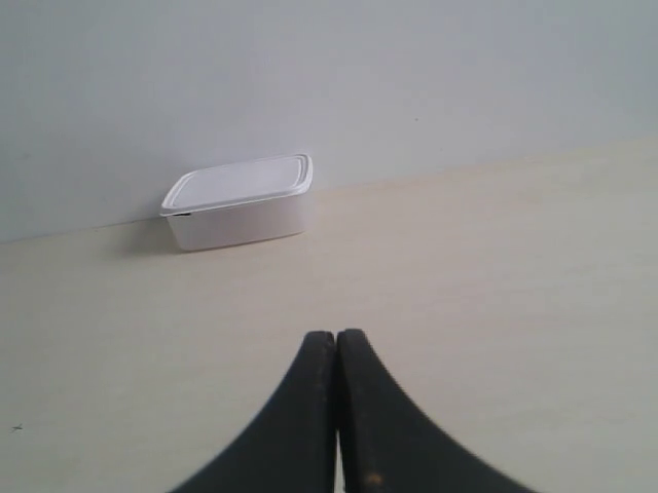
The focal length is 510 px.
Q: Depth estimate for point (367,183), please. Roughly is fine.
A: 73 cm
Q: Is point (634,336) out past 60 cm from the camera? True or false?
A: false
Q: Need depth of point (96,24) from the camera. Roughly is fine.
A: 62 cm
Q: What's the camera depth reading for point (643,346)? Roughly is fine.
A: 37 cm
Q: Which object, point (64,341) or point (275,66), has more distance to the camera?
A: point (275,66)
